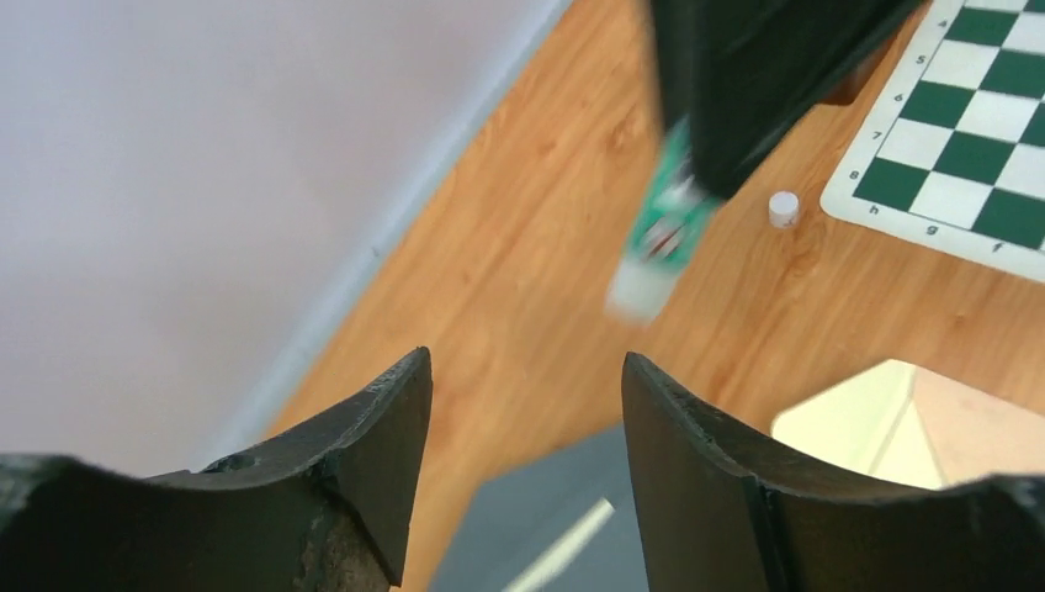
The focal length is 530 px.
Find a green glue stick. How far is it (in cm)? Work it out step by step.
Location: (680, 206)
Edge pixels: (639, 213), (700, 236)
Apparent span = √((700 - 639)² + (236 - 213)²) = 65 px
Actual span ≈ 1.8 cm
Depth = focal length × actual span / apparent span = 530 × 1.8 / 65 = 14.7 cm
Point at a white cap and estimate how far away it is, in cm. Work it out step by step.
Location: (643, 283)
Edge pixels: (612, 279), (666, 301)
Apparent span = √((666 - 612)² + (301 - 279)²) = 58 px
Actual span ≈ 1.7 cm
Depth = focal length × actual span / apparent span = 530 × 1.7 / 58 = 15.5 cm
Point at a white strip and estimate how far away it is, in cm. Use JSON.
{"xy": [560, 554], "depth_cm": 37.3}
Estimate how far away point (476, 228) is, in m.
0.51
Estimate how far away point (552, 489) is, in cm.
39.1
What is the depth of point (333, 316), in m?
0.54
